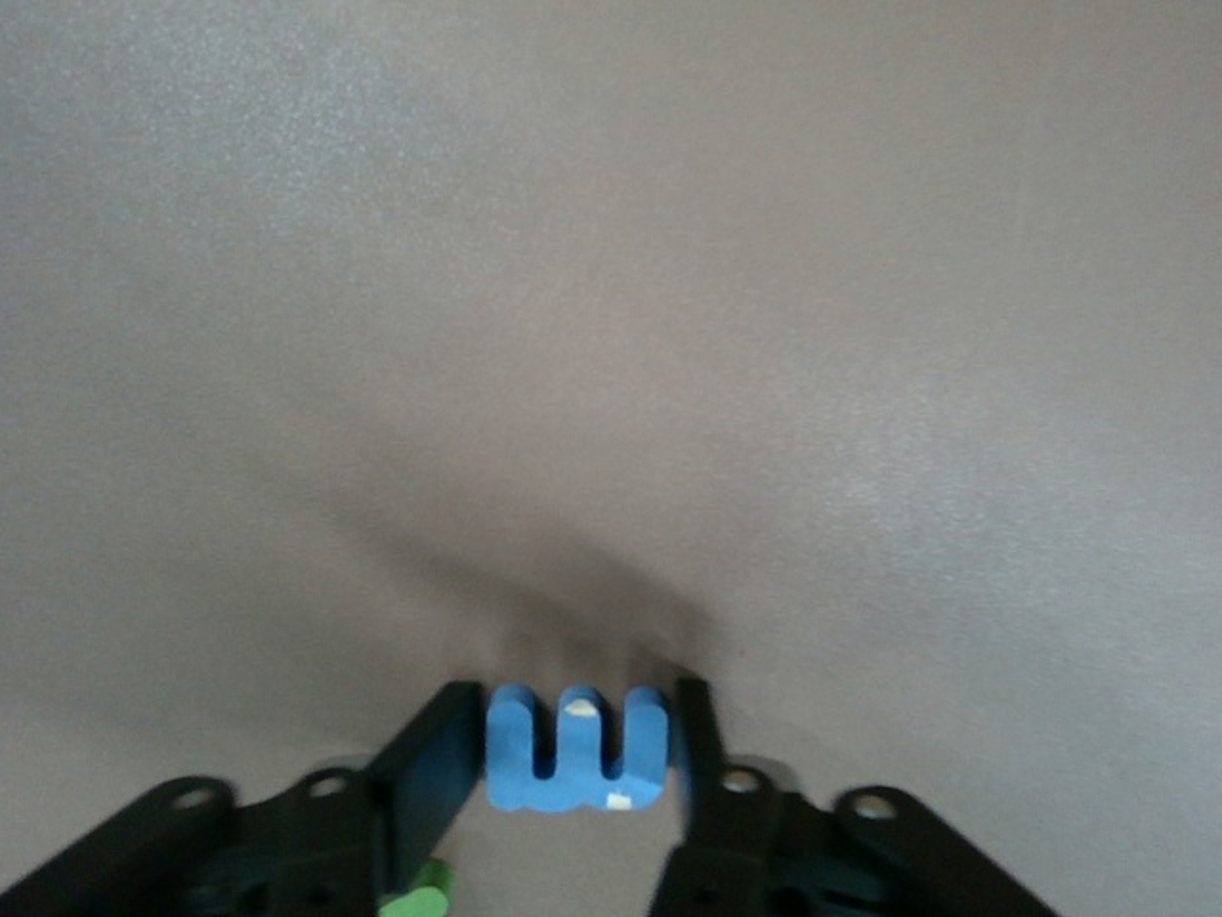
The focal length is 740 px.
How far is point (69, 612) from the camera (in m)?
0.146
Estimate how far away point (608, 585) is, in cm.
15.0
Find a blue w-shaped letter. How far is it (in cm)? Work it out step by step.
Position in the image: (573, 755)
Endpoints: (576, 809), (579, 685)
Apparent size = √((579 − 576)² + (809 − 685)²) = 124 px
Real size ≈ 2.5 cm
Distance from the camera = focal length × real size / apparent size = 740 × 2.5 / 124 = 14.9 cm
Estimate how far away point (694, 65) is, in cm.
13.5
